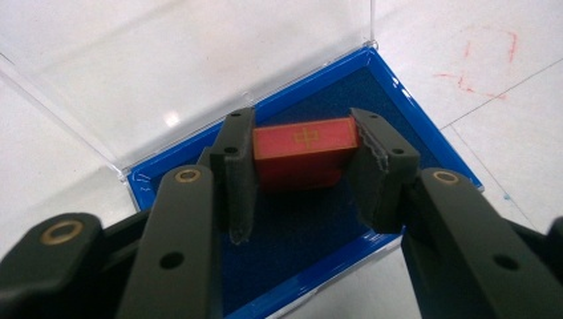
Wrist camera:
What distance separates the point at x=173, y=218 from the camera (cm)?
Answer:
6.3 centimetres
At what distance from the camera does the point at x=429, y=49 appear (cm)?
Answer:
15.9 centimetres
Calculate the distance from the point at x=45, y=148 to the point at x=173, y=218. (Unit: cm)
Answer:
14.1 centimetres
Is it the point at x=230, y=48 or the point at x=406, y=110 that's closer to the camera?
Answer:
the point at x=406, y=110
